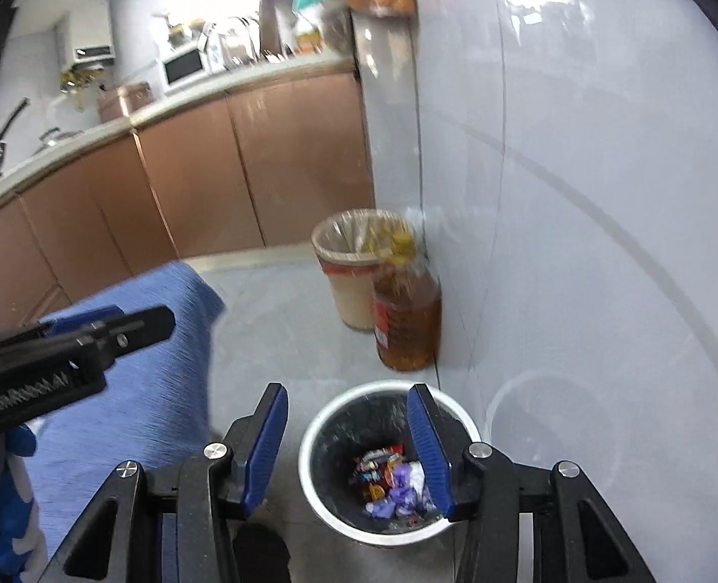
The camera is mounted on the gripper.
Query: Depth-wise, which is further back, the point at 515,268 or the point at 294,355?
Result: The point at 294,355.
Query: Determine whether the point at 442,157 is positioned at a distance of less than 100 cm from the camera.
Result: Yep.
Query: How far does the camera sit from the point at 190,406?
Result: About 26 cm.
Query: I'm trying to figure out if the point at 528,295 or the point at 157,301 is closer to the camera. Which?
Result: The point at 528,295.
